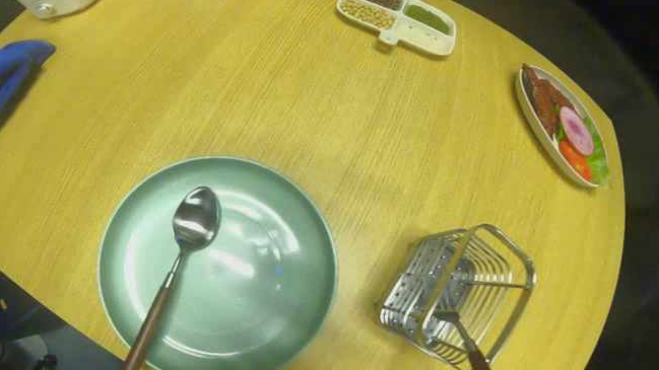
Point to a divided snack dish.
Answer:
[397, 17]

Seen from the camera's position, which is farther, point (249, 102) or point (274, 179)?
point (249, 102)

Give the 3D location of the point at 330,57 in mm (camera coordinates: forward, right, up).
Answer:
(367, 15, 172)

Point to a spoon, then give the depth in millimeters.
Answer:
(188, 242), 264 millimeters

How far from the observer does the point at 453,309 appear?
29.1cm

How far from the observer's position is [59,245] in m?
0.252

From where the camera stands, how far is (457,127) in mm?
358

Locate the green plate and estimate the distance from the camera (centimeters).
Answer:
[263, 297], 26.8 centimeters

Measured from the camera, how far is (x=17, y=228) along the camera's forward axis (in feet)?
0.805

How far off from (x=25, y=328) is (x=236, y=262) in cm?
75.7

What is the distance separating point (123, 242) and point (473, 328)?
357 millimetres

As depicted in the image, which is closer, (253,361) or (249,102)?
(253,361)

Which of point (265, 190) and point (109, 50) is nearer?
point (265, 190)

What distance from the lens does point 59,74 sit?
31.9 cm

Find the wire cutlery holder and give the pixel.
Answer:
(501, 272)

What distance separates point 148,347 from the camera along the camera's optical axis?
21.8cm

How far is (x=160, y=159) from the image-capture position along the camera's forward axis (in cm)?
30.1

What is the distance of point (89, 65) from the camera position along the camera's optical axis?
1.080 ft

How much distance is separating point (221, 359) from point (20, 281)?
9.75 inches

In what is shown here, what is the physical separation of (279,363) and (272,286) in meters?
0.077

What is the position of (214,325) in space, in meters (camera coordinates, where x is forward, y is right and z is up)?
(0.251, -0.096, -0.140)
